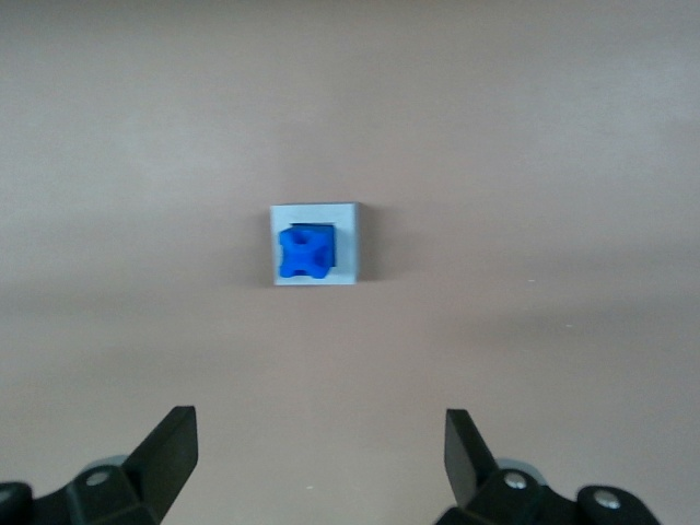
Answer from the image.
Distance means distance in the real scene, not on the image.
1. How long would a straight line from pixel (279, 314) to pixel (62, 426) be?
Best guess: 38.0 cm.
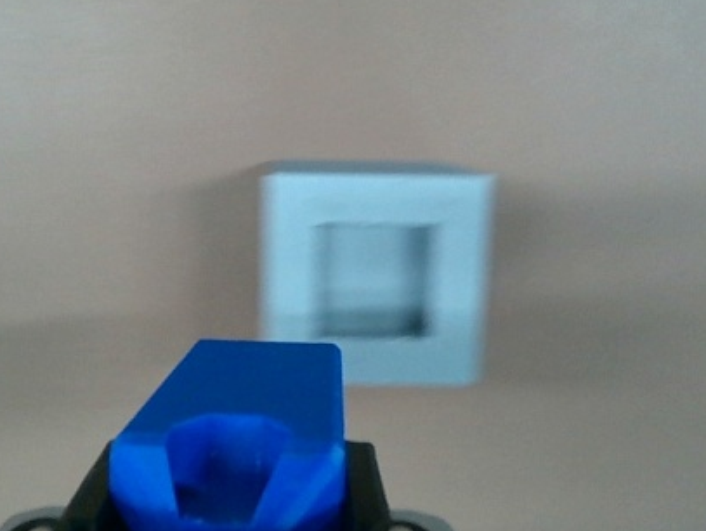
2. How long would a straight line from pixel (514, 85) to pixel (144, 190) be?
Best guess: 19.7 cm.
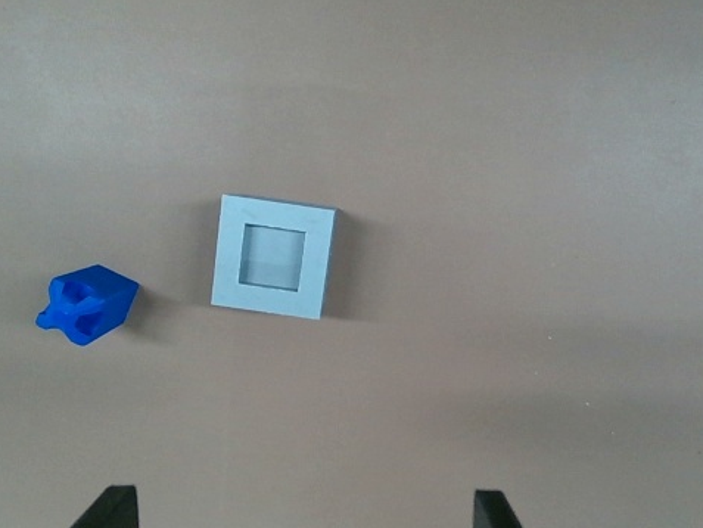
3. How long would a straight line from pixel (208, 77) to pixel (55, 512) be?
Best guess: 46.5 cm.
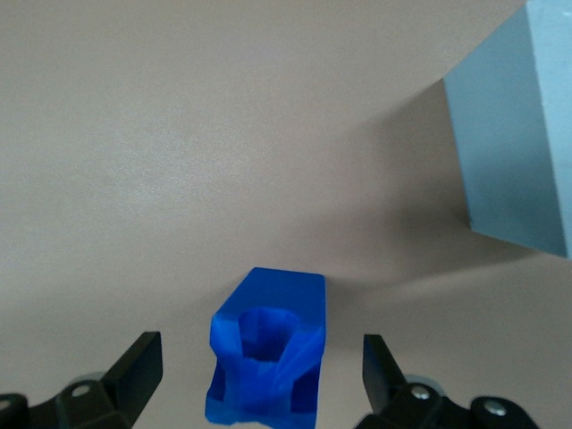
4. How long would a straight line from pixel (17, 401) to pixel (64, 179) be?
Best guess: 16.4 cm.
